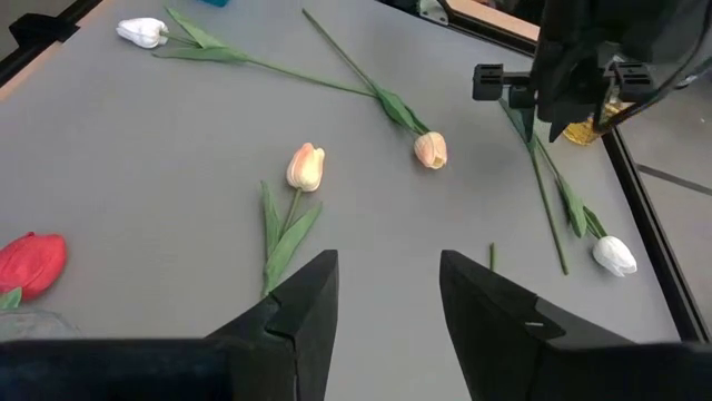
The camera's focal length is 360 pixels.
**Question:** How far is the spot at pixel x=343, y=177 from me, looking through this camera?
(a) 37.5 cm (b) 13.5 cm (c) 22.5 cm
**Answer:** (a) 37.5 cm

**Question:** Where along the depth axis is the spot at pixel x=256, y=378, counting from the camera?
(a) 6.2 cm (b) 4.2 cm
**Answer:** (b) 4.2 cm

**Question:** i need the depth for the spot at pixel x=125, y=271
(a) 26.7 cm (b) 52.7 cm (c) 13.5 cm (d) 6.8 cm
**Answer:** (a) 26.7 cm

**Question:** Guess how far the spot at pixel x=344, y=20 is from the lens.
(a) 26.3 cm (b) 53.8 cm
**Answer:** (b) 53.8 cm

